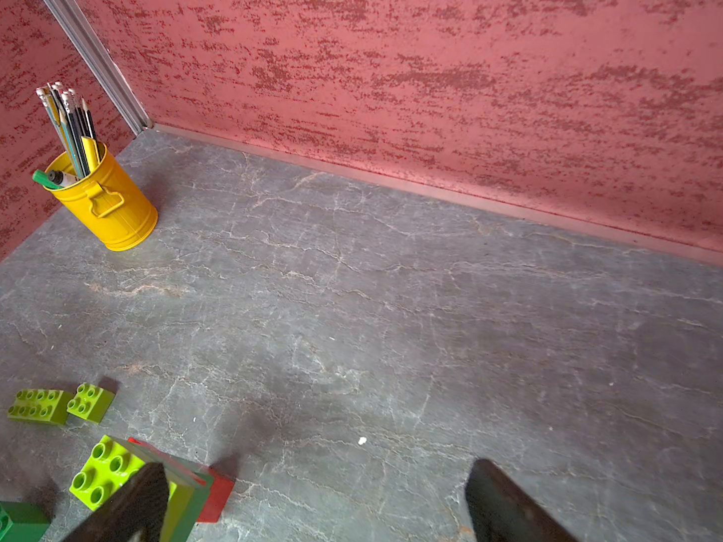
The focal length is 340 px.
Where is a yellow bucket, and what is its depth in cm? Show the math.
Location: (106, 200)
Edges: (85, 225), (132, 180)
Span in the image = sqrt((132 - 85)^2 + (225 - 180)^2) = 65 px
Actual span: about 8.5 cm
Depth = focal length * actual span / span in the image = 340 * 8.5 / 65 = 44.5 cm
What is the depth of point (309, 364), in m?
0.346
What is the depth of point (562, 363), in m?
0.291
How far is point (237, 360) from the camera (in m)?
0.368
